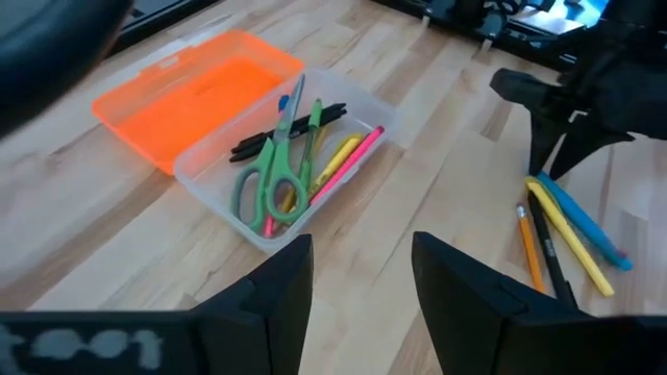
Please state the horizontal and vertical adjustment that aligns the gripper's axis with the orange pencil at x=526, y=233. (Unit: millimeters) 182 mm to the right, 101 mm down.
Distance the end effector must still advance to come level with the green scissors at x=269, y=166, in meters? 0.224 m.
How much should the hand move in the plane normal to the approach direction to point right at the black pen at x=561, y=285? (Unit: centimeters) 19.7 cm to the right, 13.2 cm down.
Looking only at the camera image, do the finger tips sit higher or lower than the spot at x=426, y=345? Higher.
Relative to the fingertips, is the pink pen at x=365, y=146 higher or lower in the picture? Higher.
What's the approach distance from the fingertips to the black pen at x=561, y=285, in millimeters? 164 mm.
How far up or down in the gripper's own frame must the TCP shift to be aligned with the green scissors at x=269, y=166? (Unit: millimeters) 35 mm down.
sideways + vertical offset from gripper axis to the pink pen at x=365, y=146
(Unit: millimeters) 21 mm to the right, 24 mm down.
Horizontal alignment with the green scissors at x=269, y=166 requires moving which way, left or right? Left.
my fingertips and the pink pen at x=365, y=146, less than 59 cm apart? Yes.
